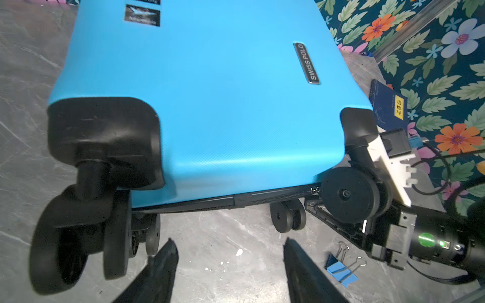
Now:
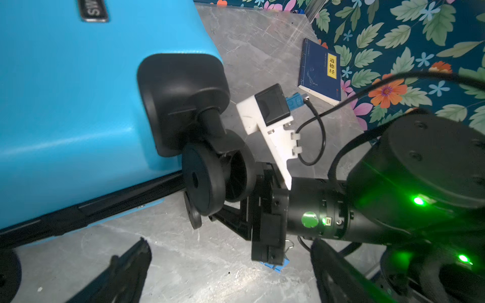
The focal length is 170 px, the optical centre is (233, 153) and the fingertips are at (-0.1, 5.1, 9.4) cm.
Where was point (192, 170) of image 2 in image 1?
[342, 187]
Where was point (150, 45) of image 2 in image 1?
[341, 100]
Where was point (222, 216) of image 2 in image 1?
[335, 224]
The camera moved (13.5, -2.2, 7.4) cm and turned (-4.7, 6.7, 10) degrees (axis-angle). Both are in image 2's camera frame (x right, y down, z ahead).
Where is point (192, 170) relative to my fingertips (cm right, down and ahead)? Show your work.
Match in image 1: (342, 187)
Lens distortion: small
Corrected for the turn = (342, 187) rotated by (4.7, -6.7, -10) degrees = (318, 155)
Parallax in x = 318 − 192 = 126 px
Pixels from centre = 318 − 233 = 85 px
Depth = (focal length × move right − pixels from centre × move ahead) / parallax = (170 × 13.5 − 85 × 7.4) / 126 = (2295 − 629) / 126 = 1666 / 126 = 13.2 cm
Right of the camera = (x − centre x) × depth / focal length = (192 − 233) × 13.2 / 170 = -3.2 cm
Down from the camera = (y − centre y) × depth / focal length = (170 − 153) × 13.2 / 170 = 1.3 cm
From the fingertips = (right, down, depth) − fingertips = (-3.2, 1.3, 13.2) − (-0.1, 5.1, 9.4) = (-3.1, -3.8, 3.8) cm
If I closed now, would that point be between the fingertips? no
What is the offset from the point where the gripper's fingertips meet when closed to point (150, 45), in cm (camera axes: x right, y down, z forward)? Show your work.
Match in image 1: (341, 100)
Lens distortion: small
Corrected for the turn = (341, 100) rotated by (4.7, -6.7, -10) degrees = (307, 72)
Parallax in x = 307 − 150 = 157 px
Pixels from centre = 307 − 233 = 74 px
Depth = (focal length × move right − pixels from centre × move ahead) / parallax = (170 × 13.5 − 74 × 7.4) / 157 = (2295 − 547.6) / 157 = 1747.4 / 157 = 11.1 cm
Right of the camera ≈ -5.4 cm
Down from the camera ≈ -6.6 cm
From the fingertips = (right, down, depth) − fingertips = (-5.4, -6.6, 11.1) − (-0.1, 5.1, 9.4) = (-5.3, -11.7, 1.7) cm
If I closed now, would that point be between the fingertips? no
